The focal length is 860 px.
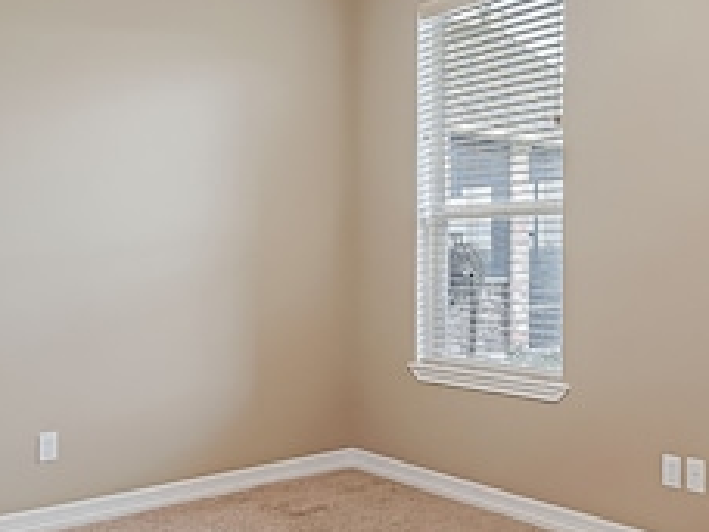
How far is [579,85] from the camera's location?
339 centimetres

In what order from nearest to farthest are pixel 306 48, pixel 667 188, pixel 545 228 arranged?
pixel 667 188, pixel 545 228, pixel 306 48

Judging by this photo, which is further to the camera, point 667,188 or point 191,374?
point 191,374

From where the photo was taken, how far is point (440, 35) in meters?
4.20

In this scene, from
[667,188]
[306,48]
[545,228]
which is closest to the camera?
[667,188]

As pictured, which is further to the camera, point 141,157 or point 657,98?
point 141,157

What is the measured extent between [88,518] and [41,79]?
6.03 ft

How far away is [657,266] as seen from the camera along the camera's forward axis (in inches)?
122

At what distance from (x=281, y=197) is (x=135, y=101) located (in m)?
0.86

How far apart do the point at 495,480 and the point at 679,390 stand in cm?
106

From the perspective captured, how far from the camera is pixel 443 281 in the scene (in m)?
4.21

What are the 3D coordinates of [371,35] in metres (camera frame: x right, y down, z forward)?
(0.11, -1.22, 4.52)

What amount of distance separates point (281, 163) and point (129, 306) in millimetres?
1050

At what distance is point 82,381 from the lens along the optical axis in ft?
12.4

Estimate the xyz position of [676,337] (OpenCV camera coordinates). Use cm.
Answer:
(119, 26, 305)

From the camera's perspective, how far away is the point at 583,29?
11.0 ft

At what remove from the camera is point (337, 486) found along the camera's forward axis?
166 inches

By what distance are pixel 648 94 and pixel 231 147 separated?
6.56 ft

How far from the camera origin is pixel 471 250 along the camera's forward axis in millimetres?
4048

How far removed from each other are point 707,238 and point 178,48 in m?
2.49

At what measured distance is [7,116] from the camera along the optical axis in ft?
11.7

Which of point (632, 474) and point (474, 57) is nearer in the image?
point (632, 474)

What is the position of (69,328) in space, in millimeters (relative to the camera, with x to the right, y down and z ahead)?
(-1167, 256, 3735)
